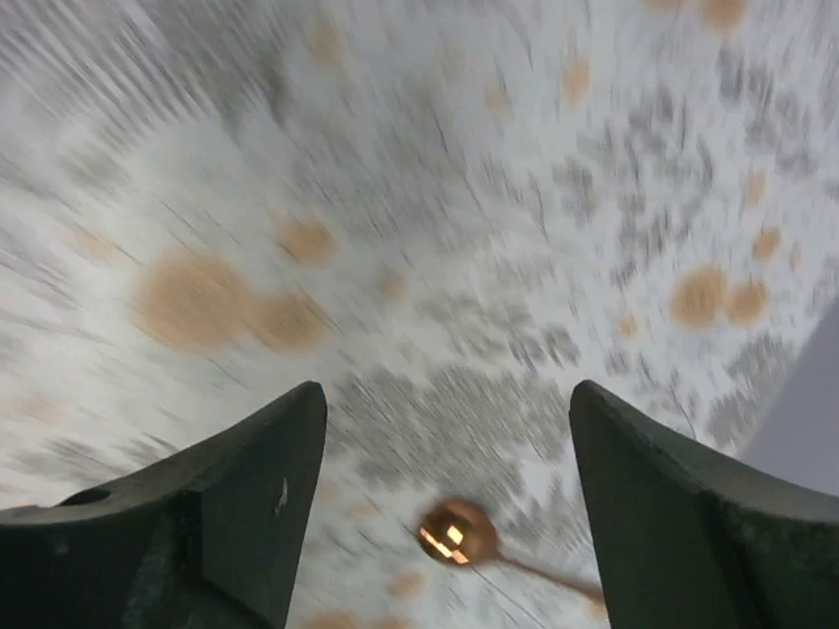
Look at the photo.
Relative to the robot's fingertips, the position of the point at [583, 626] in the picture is lower.
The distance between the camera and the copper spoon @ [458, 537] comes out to 34 cm.
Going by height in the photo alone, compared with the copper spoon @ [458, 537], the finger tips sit higher.
